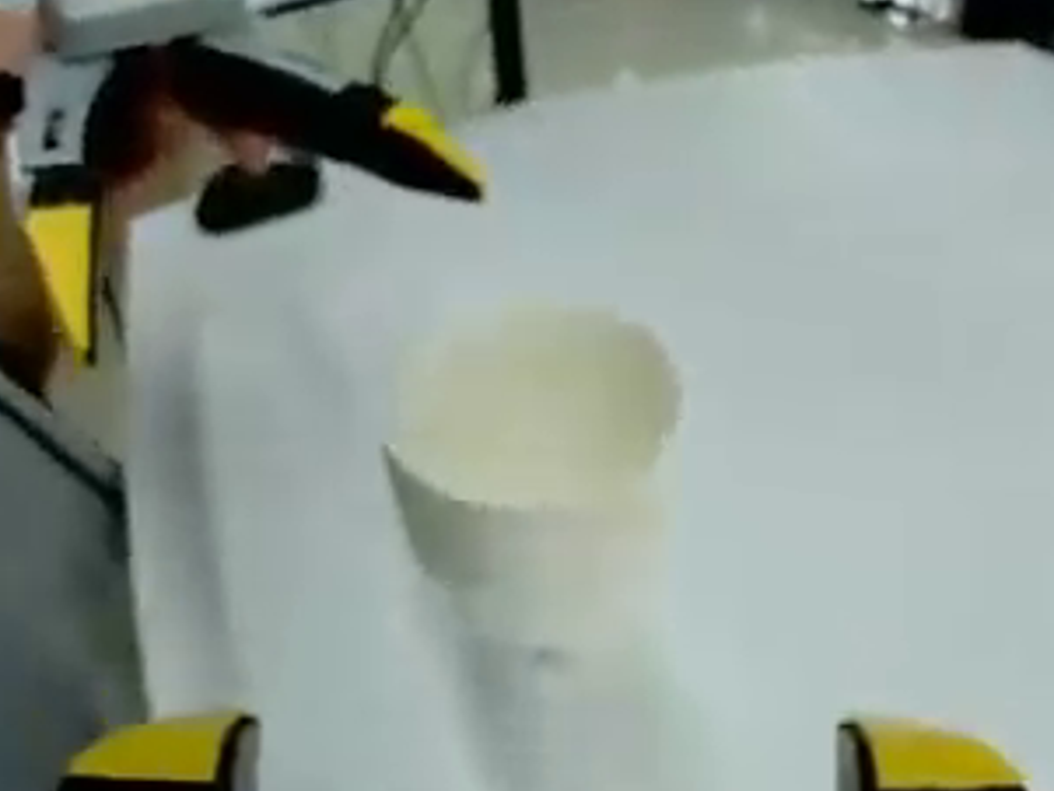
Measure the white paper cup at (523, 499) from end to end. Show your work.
Real size ≈ 8.8 cm
Endpoints: (506, 645), (547, 308)
Apparent size = sqrt((547 - 506)^2 + (645 - 308)^2) = 339 px
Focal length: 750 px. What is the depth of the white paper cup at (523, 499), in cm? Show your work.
Distance from the camera = focal length * real size / apparent size = 750 * 8.8 / 339 = 19.5 cm
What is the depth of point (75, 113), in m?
0.198
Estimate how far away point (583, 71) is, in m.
3.116
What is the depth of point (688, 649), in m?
0.241
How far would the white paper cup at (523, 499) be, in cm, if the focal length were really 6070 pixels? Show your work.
Distance from the camera = focal length * real size / apparent size = 6070 * 8.8 / 339 = 157.6 cm
